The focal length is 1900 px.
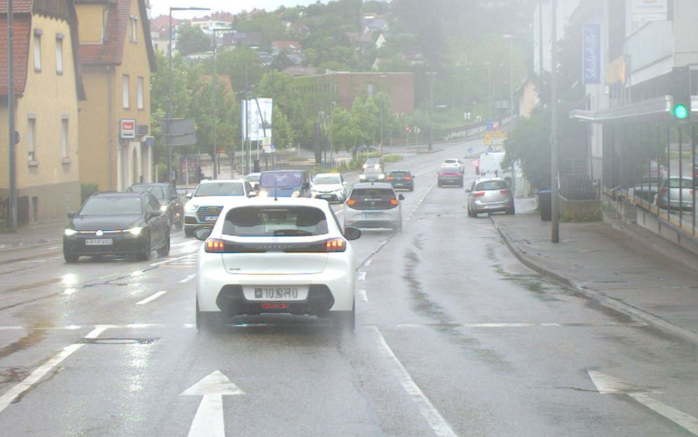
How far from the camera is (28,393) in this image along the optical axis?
1410cm

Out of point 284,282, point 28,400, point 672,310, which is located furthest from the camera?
point 672,310

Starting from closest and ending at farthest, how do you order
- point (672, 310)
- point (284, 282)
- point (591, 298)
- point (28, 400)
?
point (28, 400) < point (284, 282) < point (672, 310) < point (591, 298)

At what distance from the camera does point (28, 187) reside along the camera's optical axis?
2489 inches

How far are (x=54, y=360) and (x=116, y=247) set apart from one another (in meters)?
23.4

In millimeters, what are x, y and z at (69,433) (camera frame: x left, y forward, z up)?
(1749, 11867, -1339)

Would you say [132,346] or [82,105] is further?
[82,105]

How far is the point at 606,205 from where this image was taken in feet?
216

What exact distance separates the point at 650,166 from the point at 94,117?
1179 inches

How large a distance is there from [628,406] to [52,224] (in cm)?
5059

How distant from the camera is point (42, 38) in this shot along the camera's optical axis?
63556 millimetres

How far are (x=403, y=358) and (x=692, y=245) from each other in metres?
23.1

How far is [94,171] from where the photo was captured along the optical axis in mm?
71464

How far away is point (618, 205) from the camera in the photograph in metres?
65.8

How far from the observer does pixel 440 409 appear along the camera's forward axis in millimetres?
13077

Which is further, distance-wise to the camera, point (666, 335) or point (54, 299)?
point (54, 299)

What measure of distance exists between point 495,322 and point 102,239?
1943cm

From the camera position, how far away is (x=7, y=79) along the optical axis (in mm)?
63094

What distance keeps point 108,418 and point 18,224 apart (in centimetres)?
4808

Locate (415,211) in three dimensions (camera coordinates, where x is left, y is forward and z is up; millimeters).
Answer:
(-1972, 56589, 219)

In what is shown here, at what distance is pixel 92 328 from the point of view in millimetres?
20652

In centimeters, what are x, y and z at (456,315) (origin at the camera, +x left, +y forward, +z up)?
(-126, 2248, -114)

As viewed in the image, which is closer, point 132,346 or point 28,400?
point 28,400
